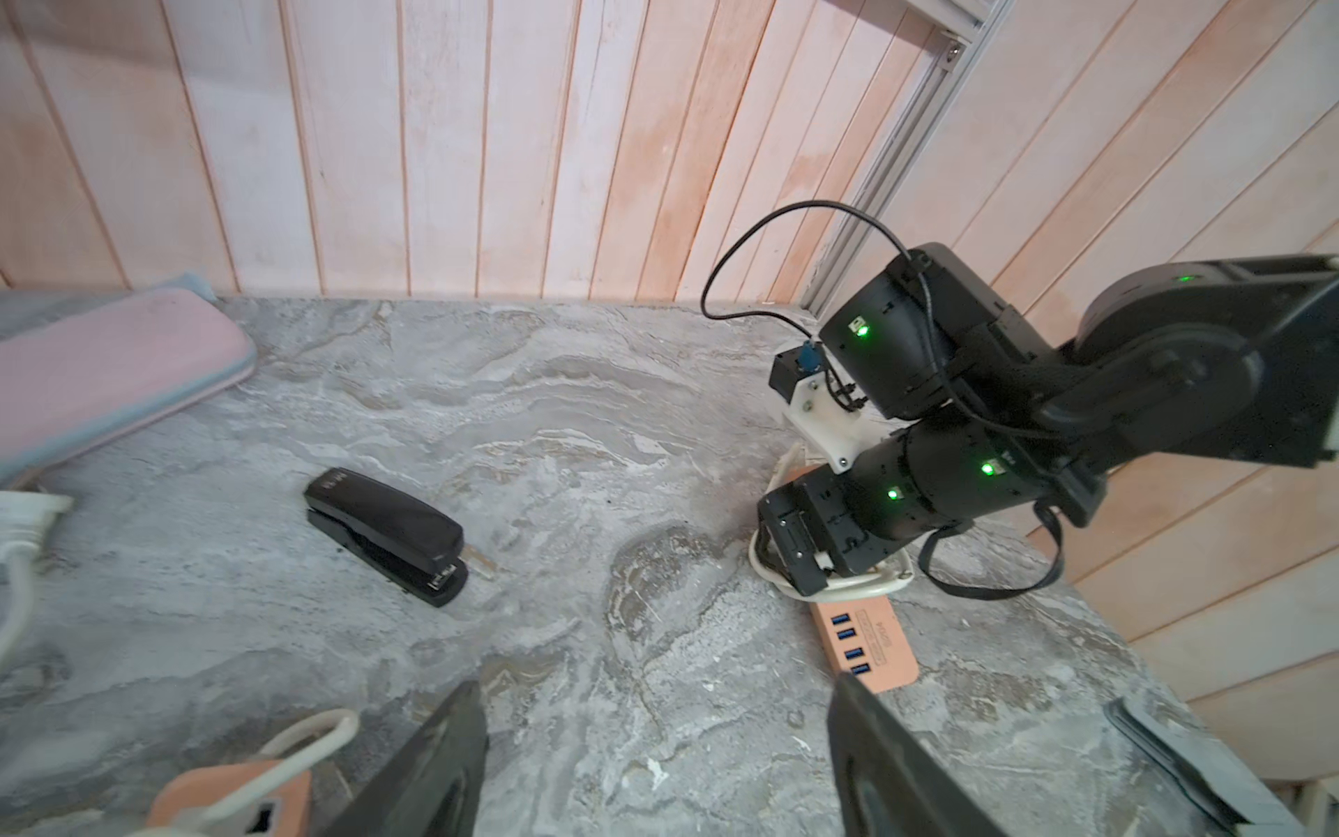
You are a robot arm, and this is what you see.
<question>Would a 10 cm slot accommodate the black stapler at (388, 527) widthwise?
[1] No [2] Yes</question>
<answer>2</answer>
<question>Give the depth of the black stapler at (388, 527) relative to the camera.
[1] 95.0 cm [2] 179.5 cm [3] 50.3 cm [4] 26.6 cm</question>
<answer>4</answer>
